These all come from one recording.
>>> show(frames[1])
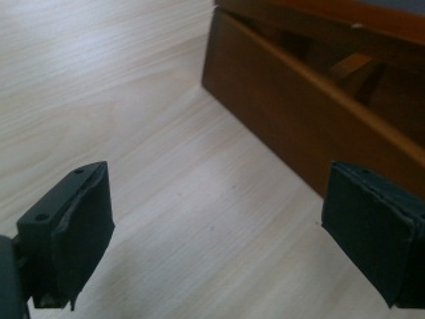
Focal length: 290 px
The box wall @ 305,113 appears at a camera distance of 13.4 cm.
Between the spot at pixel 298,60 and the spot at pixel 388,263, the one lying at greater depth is the spot at pixel 298,60.
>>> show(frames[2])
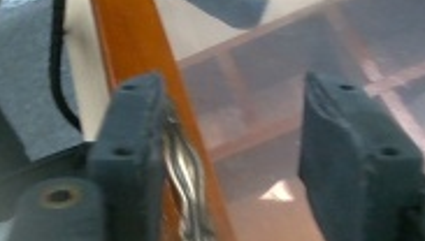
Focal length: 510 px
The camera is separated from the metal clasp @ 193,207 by 13.1 cm.
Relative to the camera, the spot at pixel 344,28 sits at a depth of 22.9 cm.
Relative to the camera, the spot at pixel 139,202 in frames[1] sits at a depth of 13.5 cm.
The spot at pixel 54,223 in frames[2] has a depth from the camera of 7.2 cm.
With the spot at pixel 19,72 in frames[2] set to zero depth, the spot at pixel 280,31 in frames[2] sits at -131.0 cm.
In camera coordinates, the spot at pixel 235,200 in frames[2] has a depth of 15.7 cm.
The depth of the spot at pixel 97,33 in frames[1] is 19.7 cm.
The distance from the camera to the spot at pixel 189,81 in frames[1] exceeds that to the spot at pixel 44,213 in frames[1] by 12.5 cm.
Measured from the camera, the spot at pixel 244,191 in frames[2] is 16.2 cm away.
